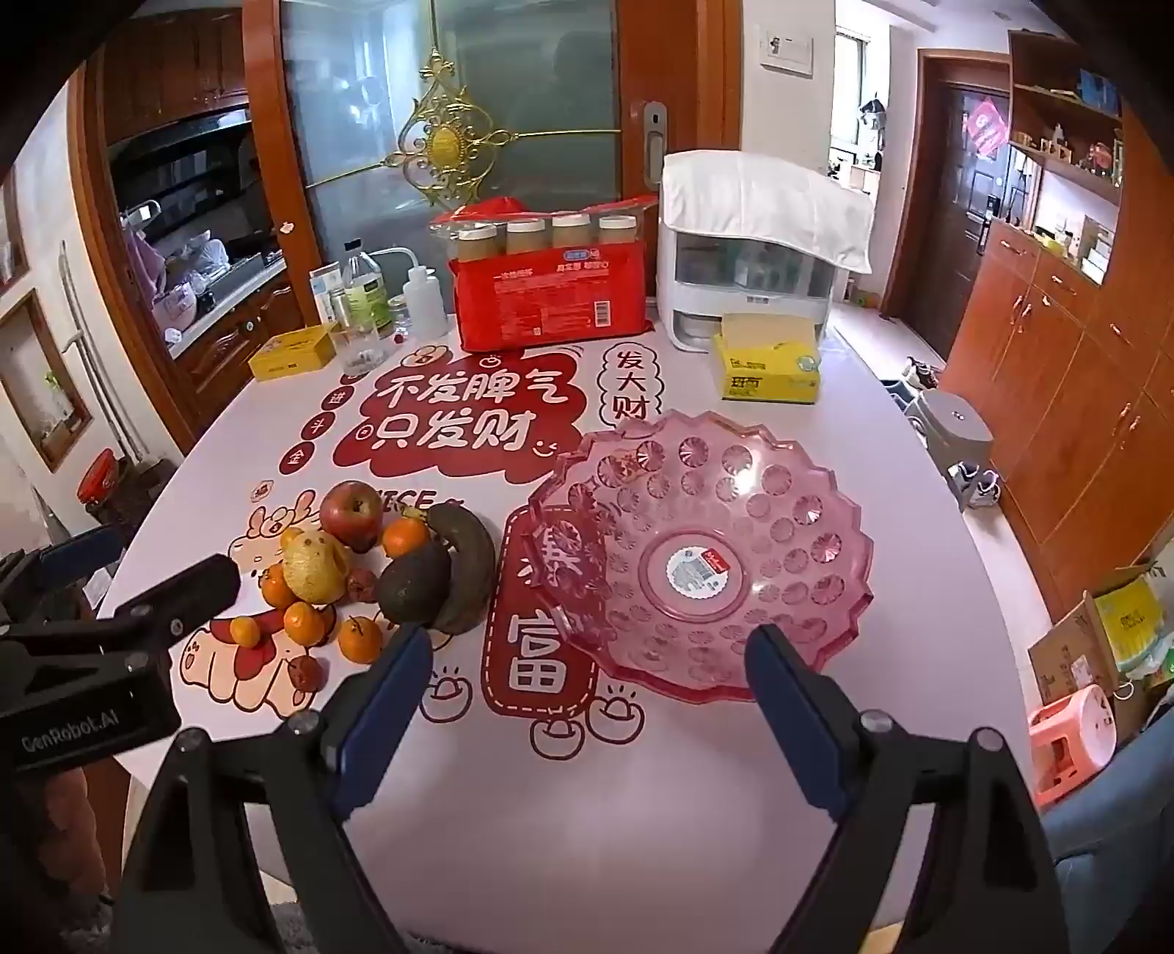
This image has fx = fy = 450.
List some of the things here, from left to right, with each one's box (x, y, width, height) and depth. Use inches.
1. yellow box: [249, 324, 86, 57], 25.3 in
2. small orange fruit: [260, 562, 38, 48], 13.2 in
3. yellow pear: [282, 530, 67, 75], 12.6 in
4. small orange fruit: [283, 602, 43, 46], 12.4 in
5. red apple: [319, 481, 64, 72], 14.9 in
6. clear drinking glass: [329, 288, 58, 87], 23.8 in
7. small orange fruit: [338, 616, 45, 49], 12.1 in
8. dark green avocado: [375, 540, 76, 87], 12.9 in
9. small orange fruit: [382, 517, 48, 41], 14.7 in
10. white plastic bottle: [403, 266, 45, 76], 25.0 in
11. red package of jars: [435, 195, 222, 157], 22.1 in
12. pink plastic fruit bowl: [528, 411, 344, 292], 15.5 in
13. yellow box: [711, 315, 109, 89], 20.0 in
14. gray plastic stool: [905, 389, 88, 121], 38.6 in

